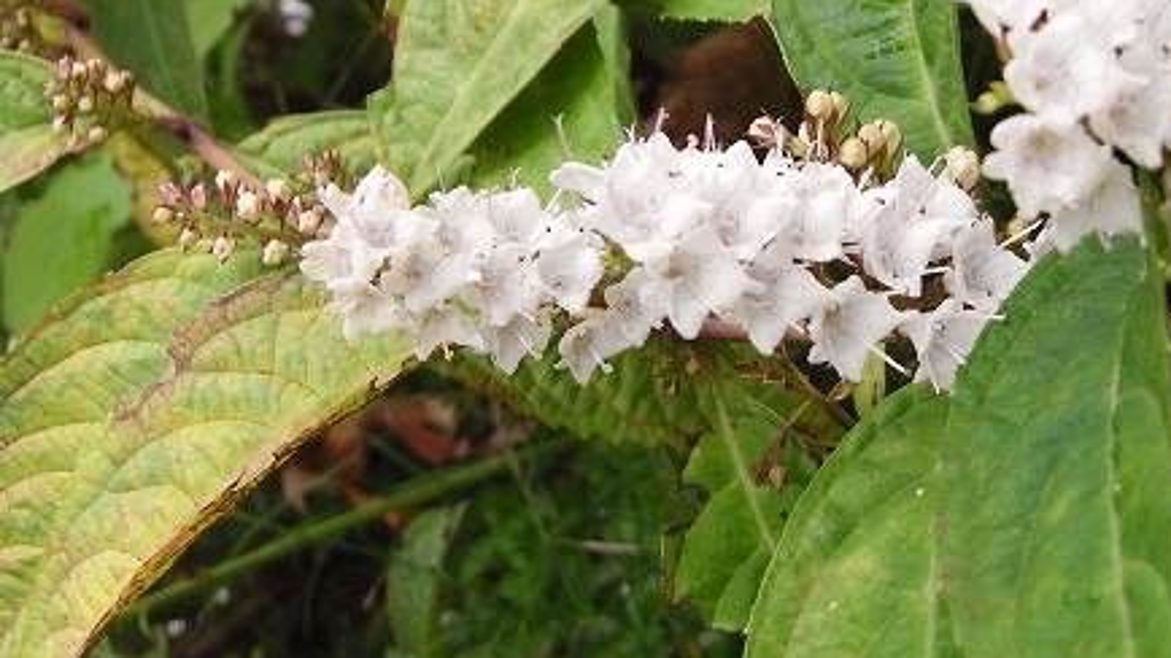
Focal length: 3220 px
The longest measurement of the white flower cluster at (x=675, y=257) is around seven centimetres.
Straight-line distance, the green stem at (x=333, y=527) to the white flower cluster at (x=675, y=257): sixteen centimetres.
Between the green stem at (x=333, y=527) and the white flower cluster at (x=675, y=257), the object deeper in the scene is the green stem.
